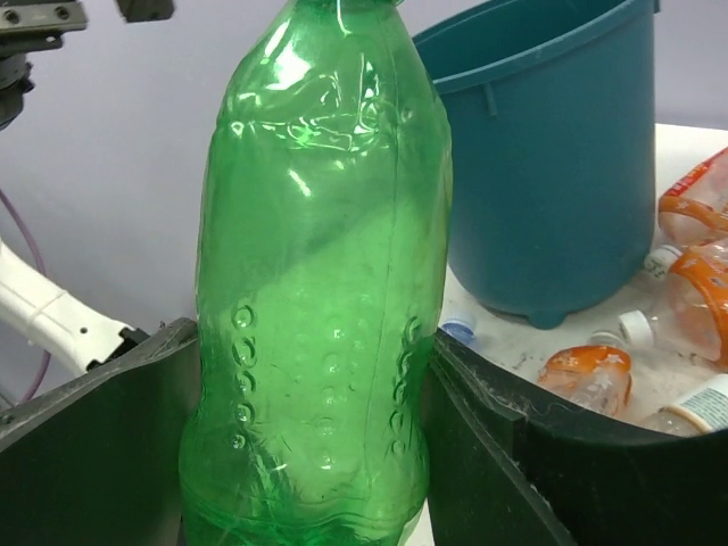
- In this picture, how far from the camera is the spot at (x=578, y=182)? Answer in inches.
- 16.0 in from the camera.
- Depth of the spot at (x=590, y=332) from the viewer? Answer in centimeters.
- Around 48.9 cm.
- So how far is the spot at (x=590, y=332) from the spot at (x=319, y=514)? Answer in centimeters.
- Looks like 44.7 cm.
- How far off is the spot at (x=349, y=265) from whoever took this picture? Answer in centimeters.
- Its depth is about 9.7 cm.
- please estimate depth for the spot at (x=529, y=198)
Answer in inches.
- It's roughly 16.3 in from the lens.
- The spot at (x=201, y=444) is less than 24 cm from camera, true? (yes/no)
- yes
